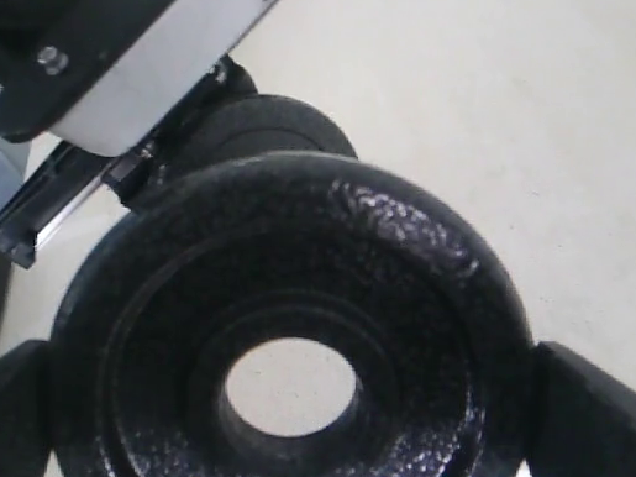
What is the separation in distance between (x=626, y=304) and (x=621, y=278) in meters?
0.021

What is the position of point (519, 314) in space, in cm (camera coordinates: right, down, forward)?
(3.2, 1.2, 9.9)

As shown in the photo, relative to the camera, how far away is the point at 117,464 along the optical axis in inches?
3.82

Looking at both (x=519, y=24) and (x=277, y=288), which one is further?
(x=519, y=24)

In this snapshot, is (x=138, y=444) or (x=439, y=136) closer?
(x=138, y=444)

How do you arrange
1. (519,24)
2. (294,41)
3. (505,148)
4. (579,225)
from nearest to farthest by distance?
1. (579,225)
2. (505,148)
3. (519,24)
4. (294,41)

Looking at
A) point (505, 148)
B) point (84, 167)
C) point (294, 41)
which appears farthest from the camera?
point (294, 41)

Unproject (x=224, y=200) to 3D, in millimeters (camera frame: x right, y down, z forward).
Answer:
(-14, -6, 91)

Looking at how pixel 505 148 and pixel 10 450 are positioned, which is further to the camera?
pixel 505 148

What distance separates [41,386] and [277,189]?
0.048m

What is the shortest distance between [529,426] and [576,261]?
0.374 m

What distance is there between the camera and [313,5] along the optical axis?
0.758 m

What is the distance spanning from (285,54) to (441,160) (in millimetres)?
260

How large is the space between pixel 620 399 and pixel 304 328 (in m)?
0.045

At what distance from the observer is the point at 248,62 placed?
70.6 cm

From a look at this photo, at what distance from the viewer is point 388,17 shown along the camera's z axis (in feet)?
2.301

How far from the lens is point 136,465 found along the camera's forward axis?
0.098 metres

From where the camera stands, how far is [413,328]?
0.318ft

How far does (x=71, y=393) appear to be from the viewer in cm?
9.4

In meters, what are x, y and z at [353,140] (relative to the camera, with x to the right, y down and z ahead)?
(0.034, -0.094, 0.578)

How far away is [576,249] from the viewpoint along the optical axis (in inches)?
17.77

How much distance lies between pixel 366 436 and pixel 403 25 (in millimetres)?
666

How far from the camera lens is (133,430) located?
97 mm
